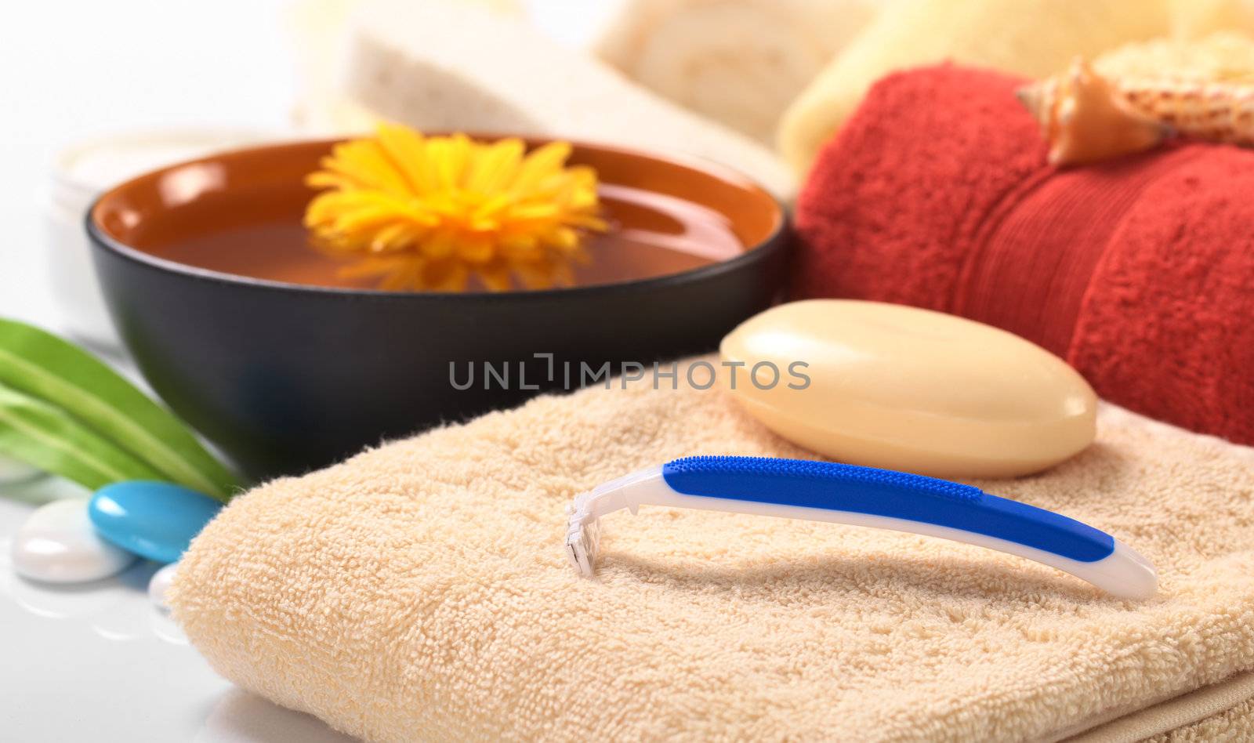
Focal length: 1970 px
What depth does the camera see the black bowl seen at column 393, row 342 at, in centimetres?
50.1 cm
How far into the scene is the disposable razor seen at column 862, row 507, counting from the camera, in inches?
16.5 in
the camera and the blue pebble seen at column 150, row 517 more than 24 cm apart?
Yes
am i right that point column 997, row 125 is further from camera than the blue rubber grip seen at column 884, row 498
Yes
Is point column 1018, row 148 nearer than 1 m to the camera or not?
Yes
